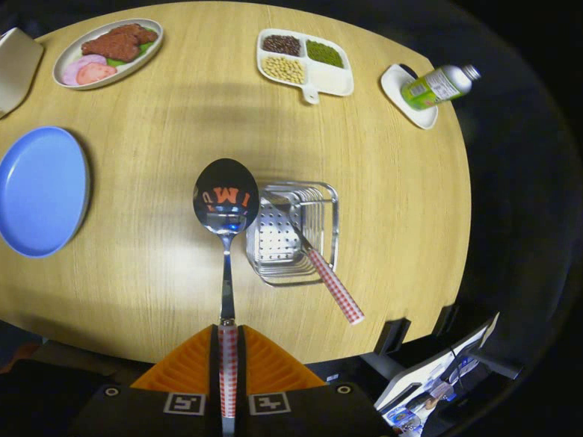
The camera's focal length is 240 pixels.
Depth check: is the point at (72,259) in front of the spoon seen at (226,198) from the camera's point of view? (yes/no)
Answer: No.
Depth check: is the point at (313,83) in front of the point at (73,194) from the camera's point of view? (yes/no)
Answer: No.
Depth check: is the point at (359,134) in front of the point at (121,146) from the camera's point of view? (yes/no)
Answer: No.
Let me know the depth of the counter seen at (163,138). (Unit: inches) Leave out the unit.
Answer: 10.3
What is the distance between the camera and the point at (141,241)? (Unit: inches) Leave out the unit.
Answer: 10.1
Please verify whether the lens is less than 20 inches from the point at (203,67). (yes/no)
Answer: Yes.
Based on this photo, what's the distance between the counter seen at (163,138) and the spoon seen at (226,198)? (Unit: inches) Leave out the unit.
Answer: 8.1
